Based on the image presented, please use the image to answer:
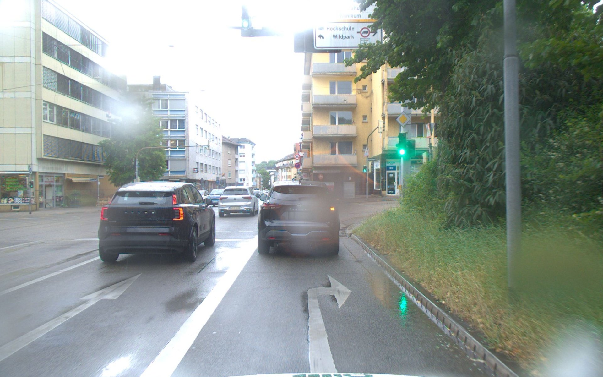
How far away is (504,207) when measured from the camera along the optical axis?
28.6 ft

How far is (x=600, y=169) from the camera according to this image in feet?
20.3

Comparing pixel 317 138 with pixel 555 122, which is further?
pixel 317 138

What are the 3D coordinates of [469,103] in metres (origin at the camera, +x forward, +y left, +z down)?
(8.95, -2.88, -1.37)

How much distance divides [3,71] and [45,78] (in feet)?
10.8

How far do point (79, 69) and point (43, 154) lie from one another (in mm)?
11779

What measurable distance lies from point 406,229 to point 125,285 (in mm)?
6249

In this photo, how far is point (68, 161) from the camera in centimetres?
5153

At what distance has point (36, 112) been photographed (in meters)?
45.6

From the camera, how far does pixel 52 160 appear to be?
48.5m

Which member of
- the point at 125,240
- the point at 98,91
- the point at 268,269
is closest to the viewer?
the point at 125,240

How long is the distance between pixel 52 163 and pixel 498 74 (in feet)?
159

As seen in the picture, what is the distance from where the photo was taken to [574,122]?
6.52 metres

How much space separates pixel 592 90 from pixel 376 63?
5.37 meters

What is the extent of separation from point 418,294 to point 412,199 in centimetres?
664

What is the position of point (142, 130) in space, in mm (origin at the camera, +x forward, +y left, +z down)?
(58700, 19009, -6008)

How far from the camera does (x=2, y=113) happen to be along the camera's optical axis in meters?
44.8

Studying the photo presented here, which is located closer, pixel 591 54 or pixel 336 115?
pixel 591 54

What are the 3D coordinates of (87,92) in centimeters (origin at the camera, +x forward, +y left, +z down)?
(5573, 2407, -974)

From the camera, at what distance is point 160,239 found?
30.4ft

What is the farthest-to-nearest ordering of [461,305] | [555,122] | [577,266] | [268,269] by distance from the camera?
[268,269], [555,122], [461,305], [577,266]

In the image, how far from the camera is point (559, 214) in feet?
22.0

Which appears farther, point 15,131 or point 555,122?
point 15,131
